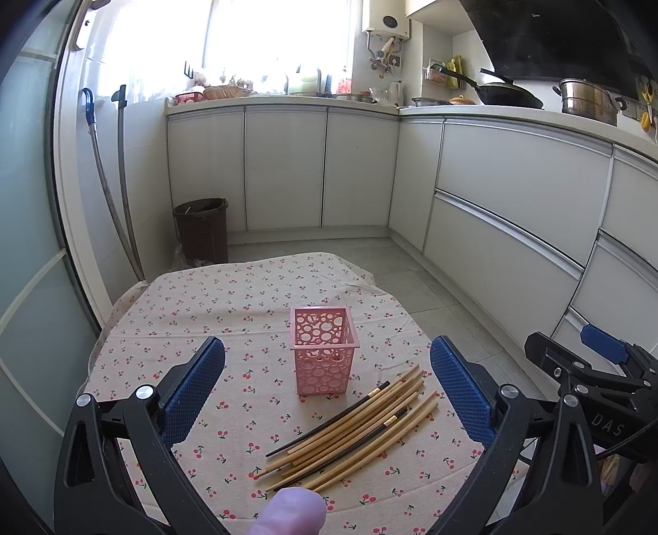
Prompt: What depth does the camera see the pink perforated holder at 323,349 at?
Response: About 277 mm

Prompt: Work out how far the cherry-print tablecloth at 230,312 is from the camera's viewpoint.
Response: About 448 mm

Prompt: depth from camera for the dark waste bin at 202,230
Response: About 944 mm

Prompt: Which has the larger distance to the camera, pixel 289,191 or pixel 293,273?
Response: Pixel 289,191

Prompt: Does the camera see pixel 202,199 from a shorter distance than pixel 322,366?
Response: No

